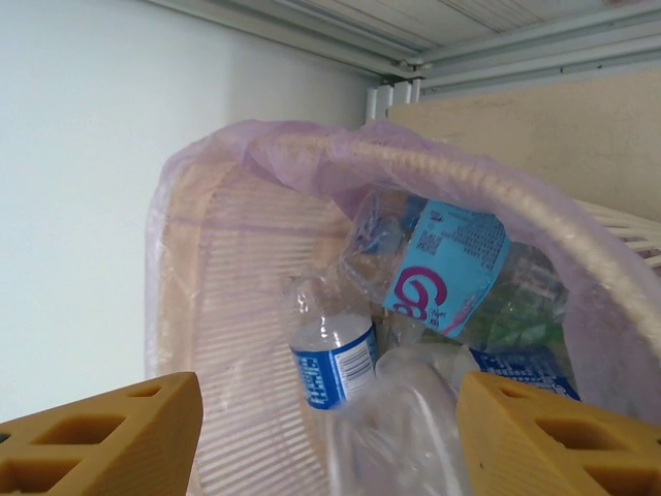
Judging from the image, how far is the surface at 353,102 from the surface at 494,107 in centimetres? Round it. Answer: 24 cm
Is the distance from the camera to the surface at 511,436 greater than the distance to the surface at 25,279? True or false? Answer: False
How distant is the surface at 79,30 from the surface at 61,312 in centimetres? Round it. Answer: 27 cm
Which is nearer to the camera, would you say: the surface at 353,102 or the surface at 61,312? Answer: The surface at 61,312
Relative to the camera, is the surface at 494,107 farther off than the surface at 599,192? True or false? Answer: True
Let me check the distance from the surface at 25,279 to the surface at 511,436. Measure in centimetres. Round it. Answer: 44 cm
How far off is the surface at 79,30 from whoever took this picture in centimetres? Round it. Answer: 37 cm
